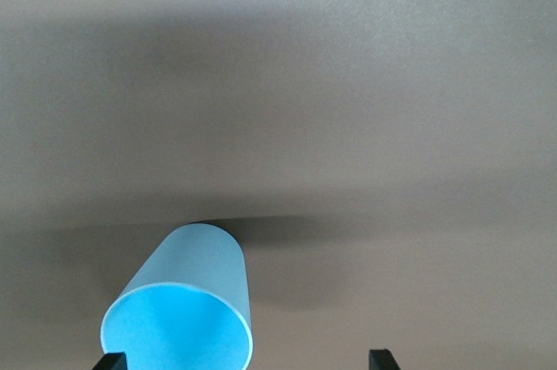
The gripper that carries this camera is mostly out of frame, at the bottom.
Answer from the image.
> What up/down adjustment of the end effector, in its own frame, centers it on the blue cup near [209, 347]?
3.6 centimetres down
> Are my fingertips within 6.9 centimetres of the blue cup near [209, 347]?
No
